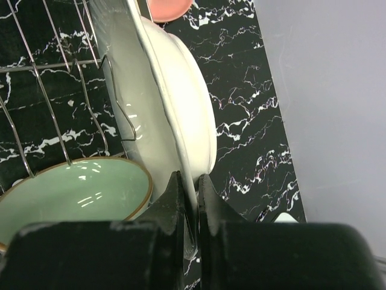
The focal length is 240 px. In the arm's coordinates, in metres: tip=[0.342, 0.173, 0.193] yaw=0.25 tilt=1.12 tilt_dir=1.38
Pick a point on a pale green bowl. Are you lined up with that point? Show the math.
Pale green bowl: at (77, 193)
Going straight down, the gripper lands at: (104, 174)
Offset right in the picture ≈ -0.020 m
Offset up in the picture ≈ -0.021 m
Picture right, in the arm's axes = (cos(yaw), sin(yaw)) = (cos(0.25), sin(0.25)) = (0.969, 0.247)
Picture up, in the arm's axes = (-sin(yaw), cos(yaw)) = (-0.247, 0.969)
Move = offset right × picture right + offset up × picture up = -0.020 × (0.969, 0.247) + (-0.021) × (-0.247, 0.969) = (-0.014, -0.025) m
New position = tip + move = (0.342, 0.173) + (-0.014, -0.025) = (0.328, 0.148) m
Length of the move = √((-0.014)² + (-0.025)²) = 0.029 m
Lined up (within 0.02 m)? 0.029 ≥ 0.02, so no
